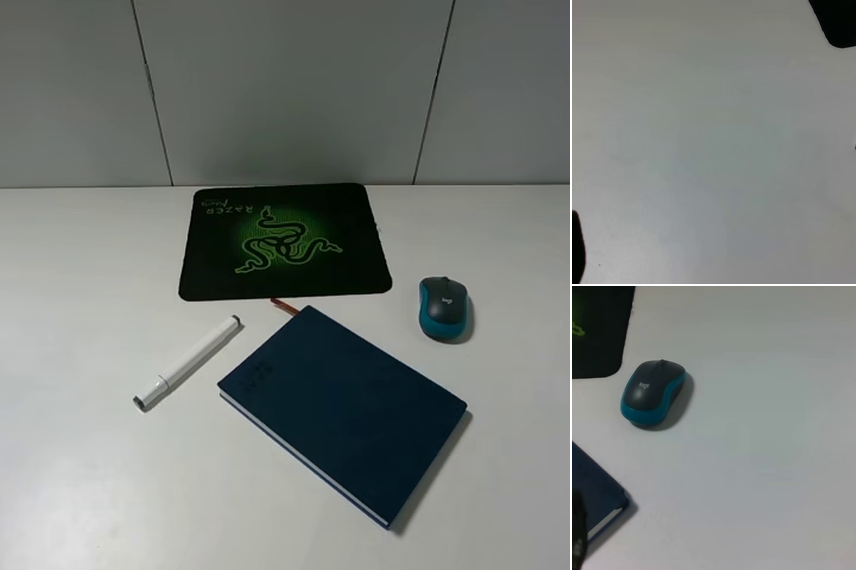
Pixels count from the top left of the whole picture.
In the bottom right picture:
Would you need to slide right to line up with the mouse at (653, 392)? Answer yes or no. Answer: no
How far forward until the jaws are level with the mouse at (653, 392)? Answer: approximately 0.308 metres
